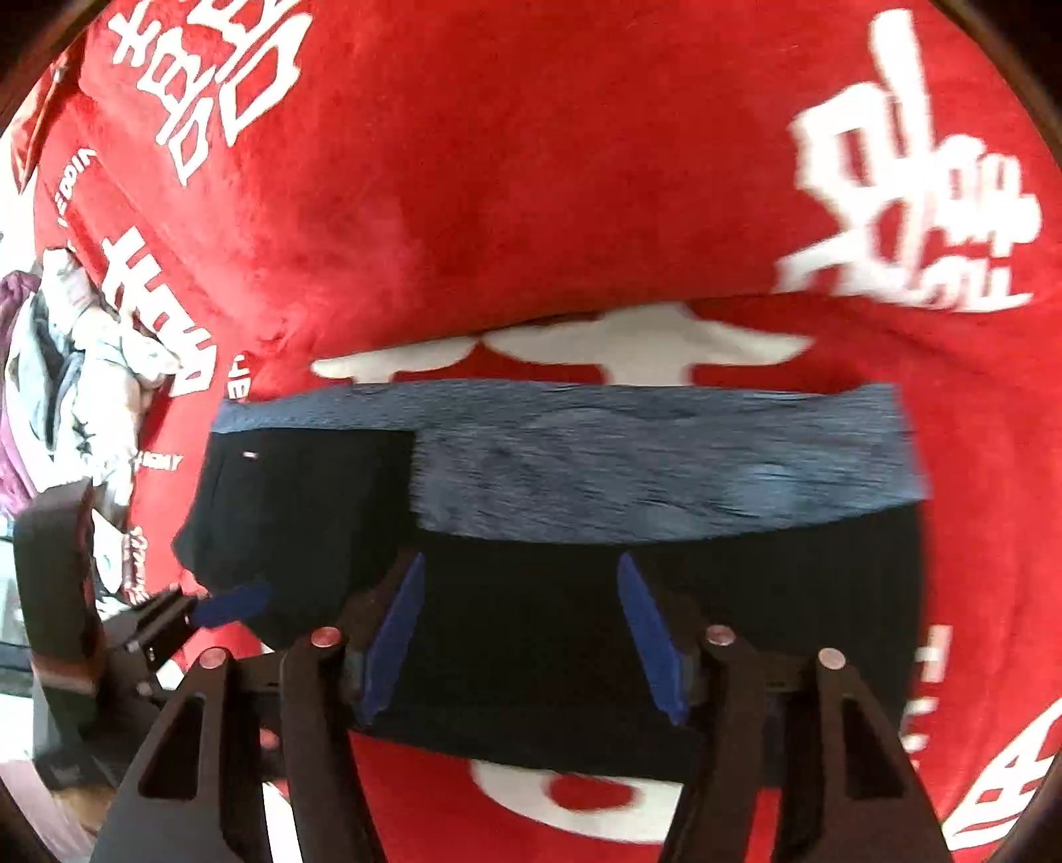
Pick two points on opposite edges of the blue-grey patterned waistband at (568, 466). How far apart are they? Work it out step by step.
Real span ≈ 7.0 cm
Edge pixels: (568, 542), (570, 385)
Span in pixels = √((570 - 568)² + (542 - 385)²) = 157 px
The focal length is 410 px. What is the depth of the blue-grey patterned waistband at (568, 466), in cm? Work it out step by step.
Depth = focal length × real span / span in pixels = 410 × 7.0 / 157 = 18.3 cm
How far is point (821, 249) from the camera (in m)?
0.123
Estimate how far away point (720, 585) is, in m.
0.141
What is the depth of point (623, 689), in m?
0.145
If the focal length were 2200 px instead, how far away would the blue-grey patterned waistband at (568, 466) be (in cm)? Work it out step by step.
Depth = focal length × real span / span in pixels = 2200 × 7.0 / 157 = 98.1 cm
